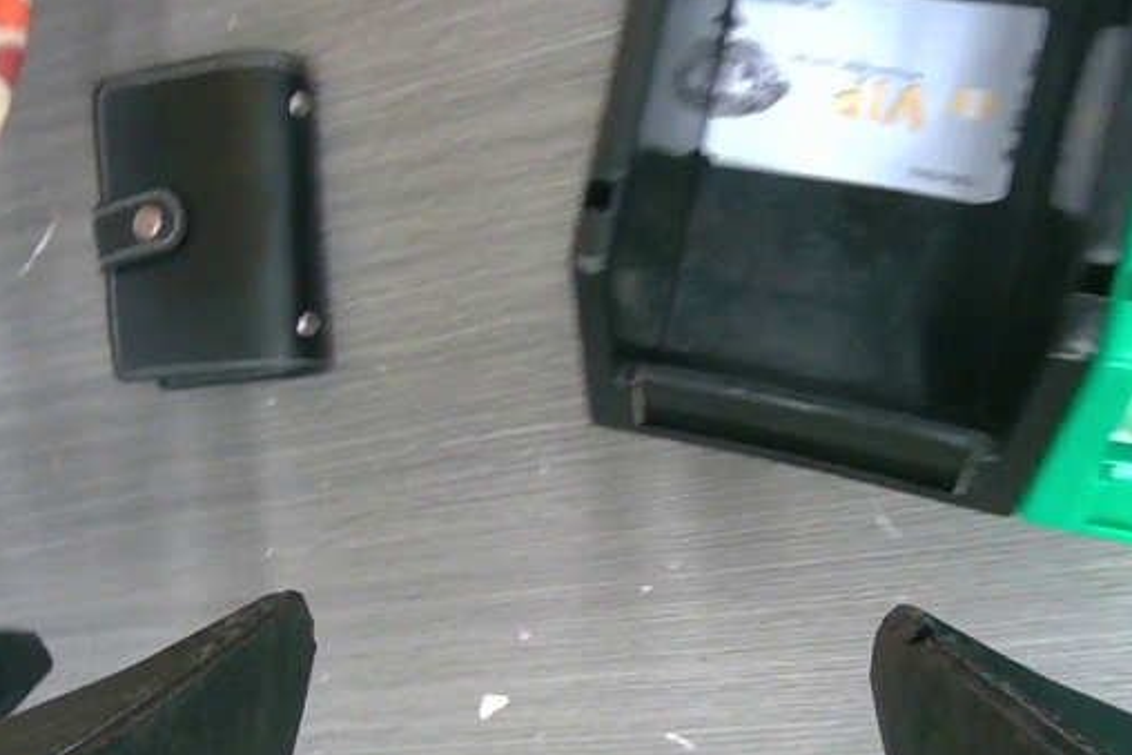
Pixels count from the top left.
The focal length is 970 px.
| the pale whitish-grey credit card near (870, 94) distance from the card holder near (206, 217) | 8.4 in |
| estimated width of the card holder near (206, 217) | 3.1 in |
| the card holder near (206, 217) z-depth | 12.5 in |
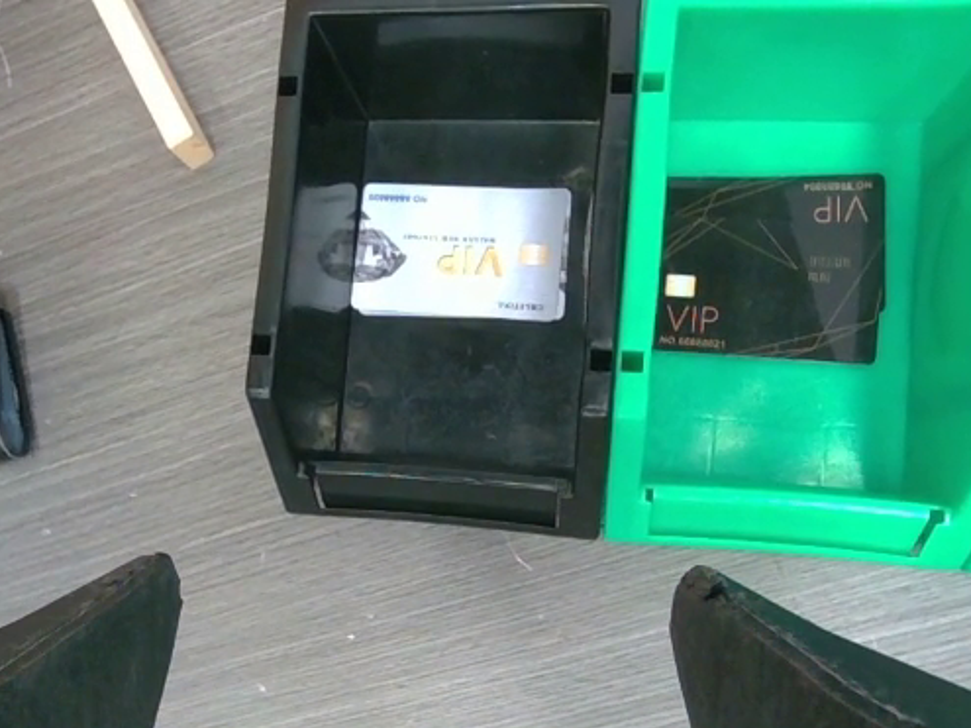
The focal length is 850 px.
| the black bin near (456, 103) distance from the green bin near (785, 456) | 7.5 in |
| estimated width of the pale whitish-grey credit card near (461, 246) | 2.1 in |
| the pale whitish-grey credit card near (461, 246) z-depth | 13.7 in |
